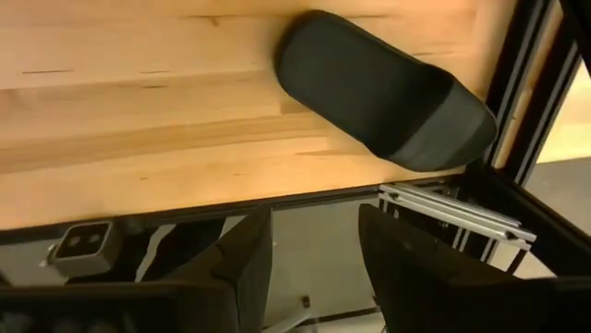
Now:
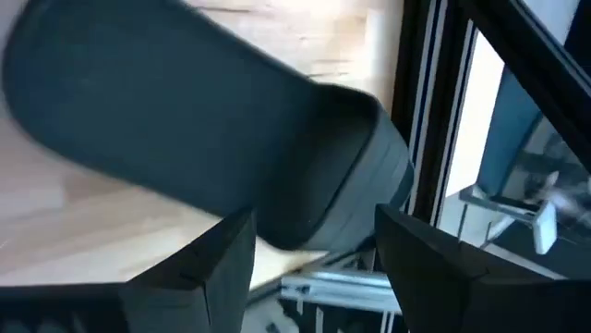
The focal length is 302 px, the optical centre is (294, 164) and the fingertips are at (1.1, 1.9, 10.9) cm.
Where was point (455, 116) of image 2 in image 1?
[558, 93]
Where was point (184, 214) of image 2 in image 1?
[331, 130]
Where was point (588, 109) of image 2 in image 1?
out of view
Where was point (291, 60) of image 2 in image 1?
[408, 44]
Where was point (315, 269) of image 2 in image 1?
[405, 186]
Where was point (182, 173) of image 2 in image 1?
[335, 107]
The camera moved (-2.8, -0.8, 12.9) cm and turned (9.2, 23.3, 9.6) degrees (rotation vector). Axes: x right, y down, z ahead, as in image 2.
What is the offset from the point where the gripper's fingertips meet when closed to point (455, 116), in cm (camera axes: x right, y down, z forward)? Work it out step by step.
Same point in image 1: (558, 93)
Lens distortion: small
Without the rotation = (558, 93) rotated by (-9.2, -23.3, -9.6) degrees = (380, 128)
Disparity in x = 380 - 455 = -75 px
Pixels from centre = 380 - 294 = 86 px
Depth = (focal length * move right - pixels from centre * move ahead) / disparity = (302 * (-2.8) - 86 * 12.9) / (-75) = (-845.6 - 1109.4) / (-75) = -1955 / (-75) = 26.1 cm
Right of the camera ~ 14.1 cm
Down from the camera ~ -4.2 cm
Offset = (right, down, depth) - fingertips = (14.1, -4.2, 26.1) - (1.1, 1.9, 10.9) = (13.0, -6.1, 15.2) cm
Would the fingertips close on that exact spot? no
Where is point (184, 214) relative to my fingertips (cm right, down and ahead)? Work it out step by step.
Same point in image 1: (331, 130)
Lens distortion: small
Without the rotation = (331, 130) rotated by (-9.2, -23.3, -9.6) degrees = (204, 184)
Disparity in y = 184 - 214 = -30 px
Pixels from centre = 184 - 164 = 20 px
Depth = (focal length * move down - pixels from centre * move ahead) / disparity = (302 * (-0.8) - 20 * 12.9) / (-30) = (-241.6 - 258) / (-30) = -499.6 / (-30) = 16.7 cm
Right of the camera = (x - centre x) * depth / focal length = (184 - 294) * 16.7 / 302 = -6.1 cm
Down from the camera = (y - centre y) * depth / focal length = (214 - 164) * 16.7 / 302 = 2.8 cm
Offset = (right, down, depth) - fingertips = (-6.1, 2.8, 16.7) - (1.1, 1.9, 10.9) = (-7.2, 0.9, 5.8) cm
Would the fingertips close on that exact spot? no
